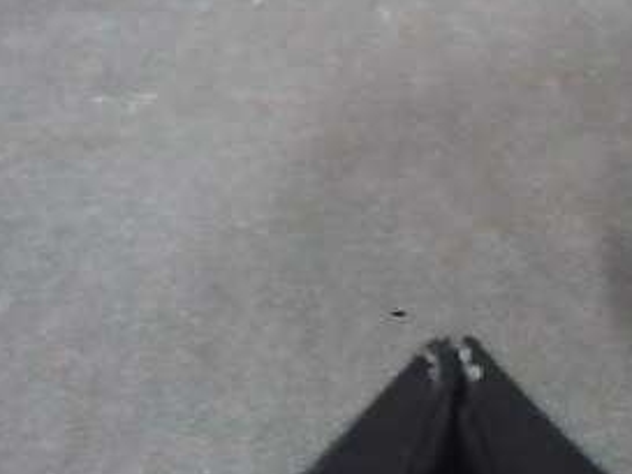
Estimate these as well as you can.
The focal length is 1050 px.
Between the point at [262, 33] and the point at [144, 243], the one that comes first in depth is the point at [144, 243].
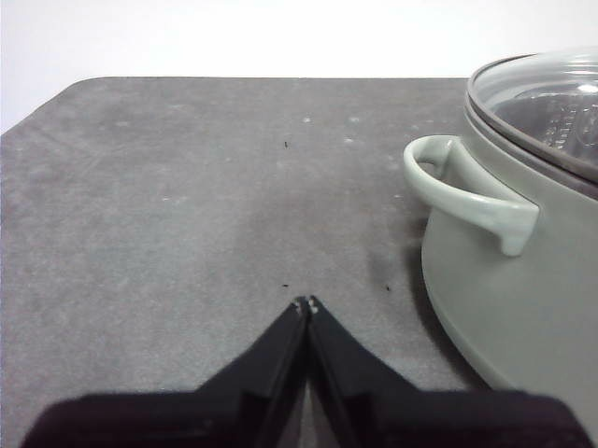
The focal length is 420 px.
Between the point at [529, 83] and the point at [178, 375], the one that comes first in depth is the point at [178, 375].
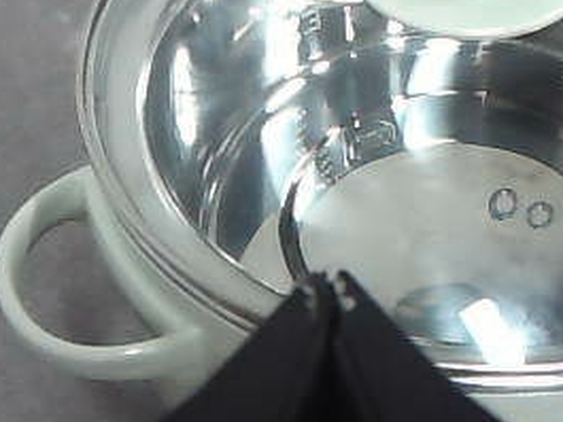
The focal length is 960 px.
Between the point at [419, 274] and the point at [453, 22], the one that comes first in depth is the point at [453, 22].
